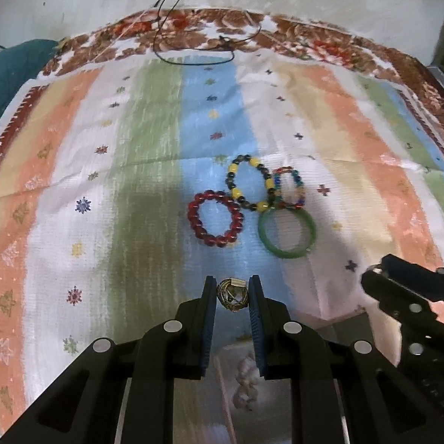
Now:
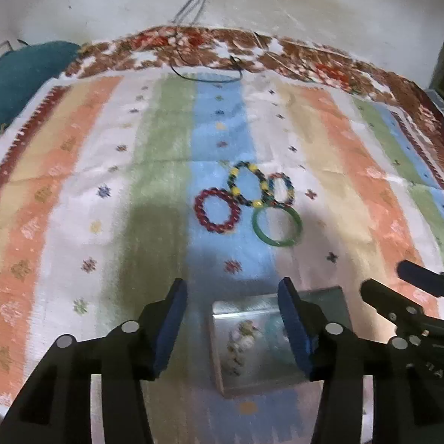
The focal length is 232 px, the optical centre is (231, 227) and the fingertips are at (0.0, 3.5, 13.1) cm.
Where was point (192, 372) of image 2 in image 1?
[200, 411]
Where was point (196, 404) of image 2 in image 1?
out of view
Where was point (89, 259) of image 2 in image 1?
[74, 289]
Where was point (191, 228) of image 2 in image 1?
[186, 243]
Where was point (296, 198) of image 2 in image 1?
[307, 196]
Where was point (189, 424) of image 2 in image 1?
out of view
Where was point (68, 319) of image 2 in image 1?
[59, 359]
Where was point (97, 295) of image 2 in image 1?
[86, 332]
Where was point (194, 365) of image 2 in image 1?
[202, 404]
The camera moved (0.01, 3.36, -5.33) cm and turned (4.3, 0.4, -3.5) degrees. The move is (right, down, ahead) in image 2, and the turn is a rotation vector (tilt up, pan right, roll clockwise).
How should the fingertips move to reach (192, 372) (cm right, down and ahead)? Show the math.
In image 1: (200, 411)
Lens distortion: too large to triangulate
Depth ≈ 21.2 cm
Right of the camera ≈ -4.3 cm
Down from the camera ≈ 15.5 cm
Offset = (right, down, depth) - fingertips = (-4.3, 15.5, 21.2) - (0.0, 3.5, 13.1) = (-4.3, 12.0, 8.1) cm
Is that point where the fingertips would close? no
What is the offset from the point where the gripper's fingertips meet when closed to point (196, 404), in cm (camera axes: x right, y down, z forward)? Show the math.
In image 1: out of view, so can't triangulate
Depth ≈ 19.1 cm
Right of the camera ≈ -3.7 cm
Down from the camera ≈ 18.8 cm
Offset = (right, down, depth) - fingertips = (-3.7, 18.8, 19.1) - (0.0, 3.5, 13.1) = (-3.7, 15.3, 6.0) cm
Is that point where the fingertips would close? no
